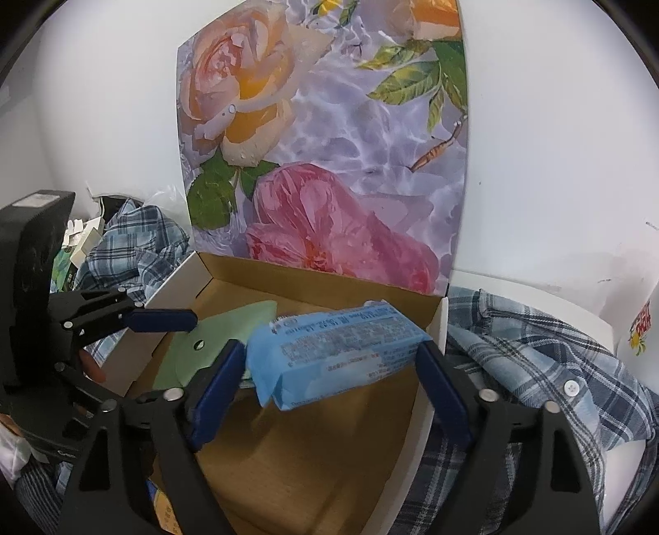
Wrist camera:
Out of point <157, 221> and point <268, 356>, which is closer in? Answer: Point <268, 356>.
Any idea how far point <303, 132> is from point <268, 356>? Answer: About 151 millimeters apart.
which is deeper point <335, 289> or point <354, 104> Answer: The farther one is point <335, 289>.
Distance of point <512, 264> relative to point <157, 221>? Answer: 470 millimeters
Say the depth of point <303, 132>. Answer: Approximately 161 millimeters.
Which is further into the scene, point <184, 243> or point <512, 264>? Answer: Point <184, 243> sits farther back.
